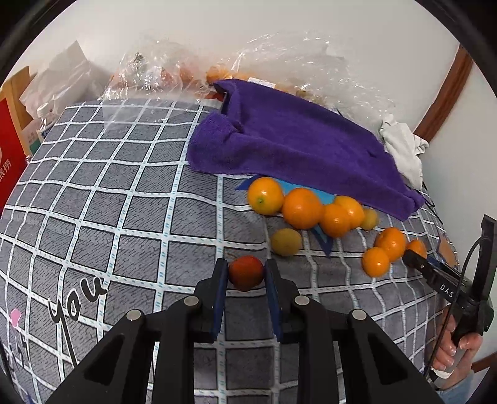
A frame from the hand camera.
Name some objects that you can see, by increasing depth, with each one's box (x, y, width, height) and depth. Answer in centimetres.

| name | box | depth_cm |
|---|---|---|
| orange fruit | [228, 255, 36, 37] | 11.0 |
| orange fruit | [362, 247, 28, 31] | 15.7 |
| orange fruit | [247, 177, 37, 38] | 15.7 |
| orange fruit | [281, 188, 43, 41] | 16.3 |
| orange fruit | [374, 227, 33, 35] | 16.5 |
| orange fruit | [319, 204, 31, 34] | 16.9 |
| orange fruit | [333, 195, 32, 34] | 18.3 |
| clear plastic bag | [102, 40, 109, 87] | 22.9 |
| orange fruit | [160, 68, 15, 19] | 23.4 |
| orange fruit | [179, 63, 15, 23] | 24.6 |
| purple towel | [187, 79, 237, 142] | 25.2 |
| orange fruit | [206, 65, 25, 19] | 31.9 |
| orange fruit | [232, 71, 23, 10] | 32.0 |
| clear plastic bag | [207, 32, 187, 100] | 33.1 |

